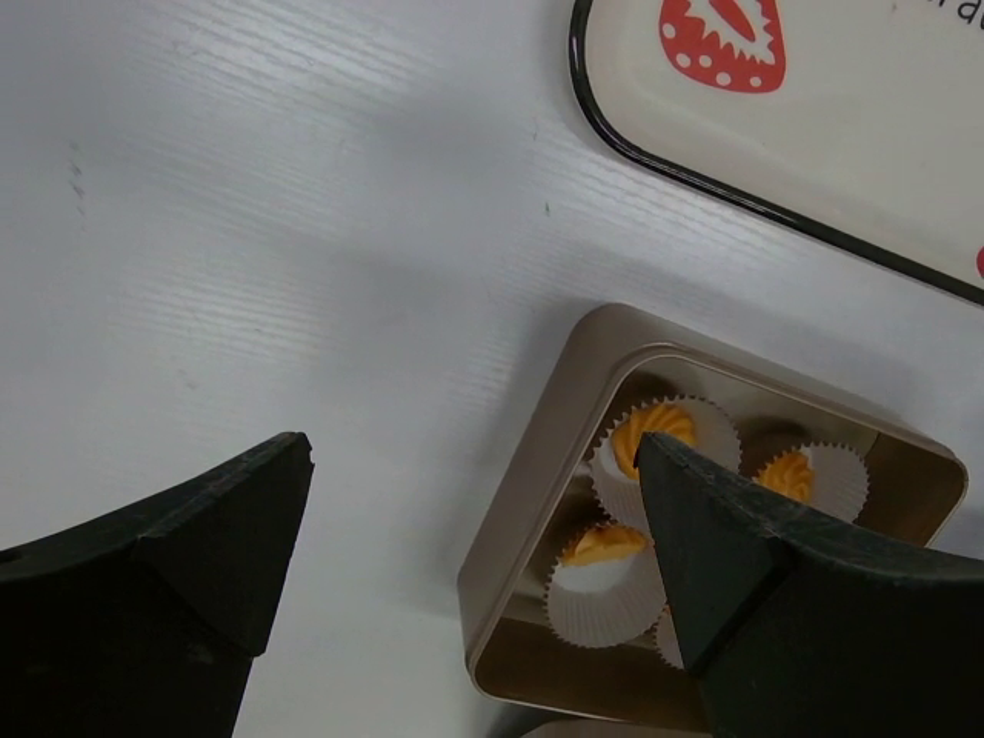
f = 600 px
Q: With col = 1 - int(2 * x / width), which index would the tray at x=838, y=126 get, column 0 or column 1?
A: Column 0.
Q: Which side edge of the image is the tray at x=838, y=126 close to, right or left?
A: Right.
